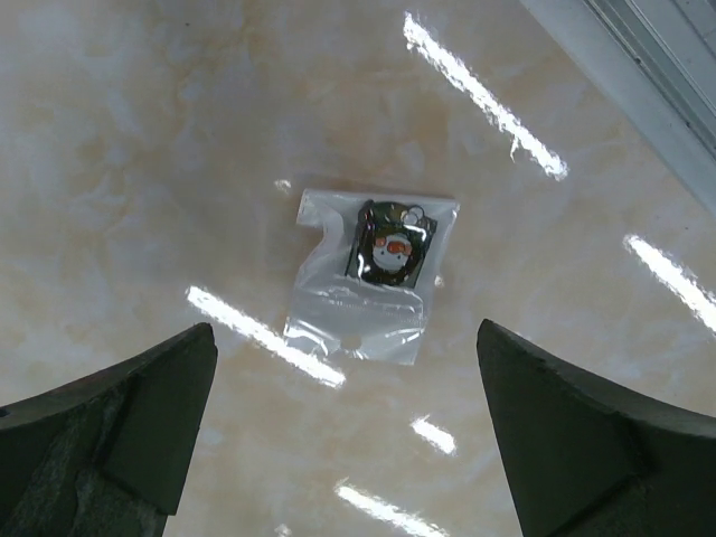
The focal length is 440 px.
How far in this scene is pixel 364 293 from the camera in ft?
0.527

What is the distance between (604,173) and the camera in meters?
0.148

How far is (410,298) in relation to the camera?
164 millimetres

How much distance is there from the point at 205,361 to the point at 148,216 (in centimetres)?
5.6

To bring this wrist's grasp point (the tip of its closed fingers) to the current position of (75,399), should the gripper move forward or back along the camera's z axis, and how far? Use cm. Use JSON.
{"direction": "back", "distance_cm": 6.7}

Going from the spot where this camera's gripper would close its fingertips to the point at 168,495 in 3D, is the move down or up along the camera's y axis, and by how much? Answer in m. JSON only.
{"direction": "down", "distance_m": 0.036}

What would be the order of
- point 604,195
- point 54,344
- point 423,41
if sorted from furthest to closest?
point 54,344, point 604,195, point 423,41

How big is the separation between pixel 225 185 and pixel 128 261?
49mm

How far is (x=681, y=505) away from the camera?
0.060 meters

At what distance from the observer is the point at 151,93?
0.134 meters

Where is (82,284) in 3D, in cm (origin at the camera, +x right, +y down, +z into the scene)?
(-10.5, 0.5, 16.5)

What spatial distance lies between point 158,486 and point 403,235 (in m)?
0.099

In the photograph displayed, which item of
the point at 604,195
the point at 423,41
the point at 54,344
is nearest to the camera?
the point at 423,41

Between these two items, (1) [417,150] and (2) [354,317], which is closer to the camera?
(1) [417,150]

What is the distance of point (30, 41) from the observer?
12.7 centimetres

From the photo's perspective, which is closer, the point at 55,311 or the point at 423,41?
the point at 423,41

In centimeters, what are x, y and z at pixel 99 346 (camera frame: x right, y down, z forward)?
(-10.6, 3.0, 17.8)

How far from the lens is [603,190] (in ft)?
0.495

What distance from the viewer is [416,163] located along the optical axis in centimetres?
14.5

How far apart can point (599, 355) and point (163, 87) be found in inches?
7.59

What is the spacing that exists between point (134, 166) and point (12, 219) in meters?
0.051

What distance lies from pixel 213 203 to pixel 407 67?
0.078m

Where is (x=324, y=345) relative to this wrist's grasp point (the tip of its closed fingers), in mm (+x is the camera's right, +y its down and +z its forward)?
(-9, 8, 23)

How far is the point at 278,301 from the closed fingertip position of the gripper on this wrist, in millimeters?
35

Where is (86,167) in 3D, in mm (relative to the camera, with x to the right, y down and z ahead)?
(-90, -35, 144)

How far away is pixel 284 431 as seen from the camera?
20.2cm
